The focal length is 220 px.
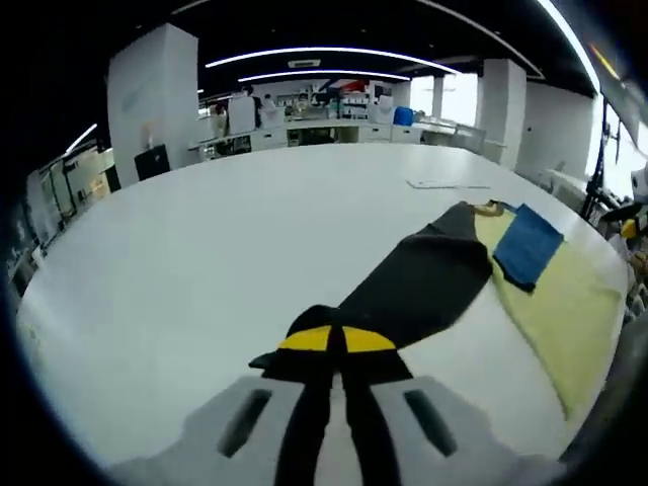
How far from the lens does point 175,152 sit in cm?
169.8

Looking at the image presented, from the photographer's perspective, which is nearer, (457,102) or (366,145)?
(366,145)

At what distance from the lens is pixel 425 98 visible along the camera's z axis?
17.151 feet

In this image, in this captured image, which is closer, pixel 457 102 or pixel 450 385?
pixel 450 385

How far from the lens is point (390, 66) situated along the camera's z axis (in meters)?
4.989

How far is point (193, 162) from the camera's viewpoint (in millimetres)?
1992

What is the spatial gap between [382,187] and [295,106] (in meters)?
5.355

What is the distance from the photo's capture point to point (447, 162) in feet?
2.387

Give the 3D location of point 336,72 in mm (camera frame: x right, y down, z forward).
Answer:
(94, -5173, 5166)

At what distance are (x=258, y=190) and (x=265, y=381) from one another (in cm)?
48.3

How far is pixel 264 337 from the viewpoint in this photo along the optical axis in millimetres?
182

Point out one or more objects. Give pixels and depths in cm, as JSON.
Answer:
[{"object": "large white tabletop", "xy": [224, 243], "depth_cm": 31.2}]

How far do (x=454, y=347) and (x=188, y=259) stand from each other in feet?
1.201

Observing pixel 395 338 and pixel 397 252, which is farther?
pixel 397 252

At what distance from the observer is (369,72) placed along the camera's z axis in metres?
5.242

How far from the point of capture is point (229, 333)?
18.3 centimetres

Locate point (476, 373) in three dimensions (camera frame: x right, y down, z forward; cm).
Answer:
(13.0, 12.1, 13.4)

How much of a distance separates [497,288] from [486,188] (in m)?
0.442
